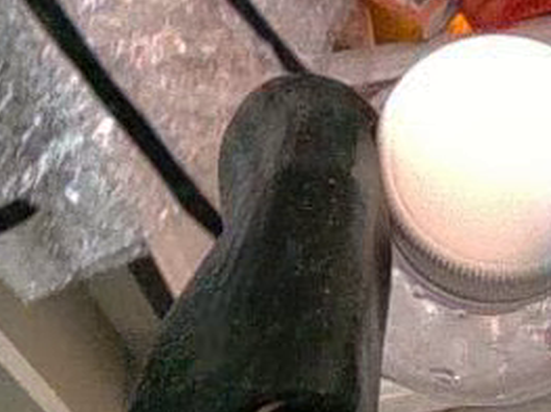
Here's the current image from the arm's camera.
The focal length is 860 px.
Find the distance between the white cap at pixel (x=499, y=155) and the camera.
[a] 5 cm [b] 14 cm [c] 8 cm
[c] 8 cm
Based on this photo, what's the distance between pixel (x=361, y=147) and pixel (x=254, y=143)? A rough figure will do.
1 cm
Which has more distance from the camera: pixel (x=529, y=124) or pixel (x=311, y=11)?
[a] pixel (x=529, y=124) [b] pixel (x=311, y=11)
[b] pixel (x=311, y=11)
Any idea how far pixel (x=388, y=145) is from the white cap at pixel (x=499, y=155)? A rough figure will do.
1 cm
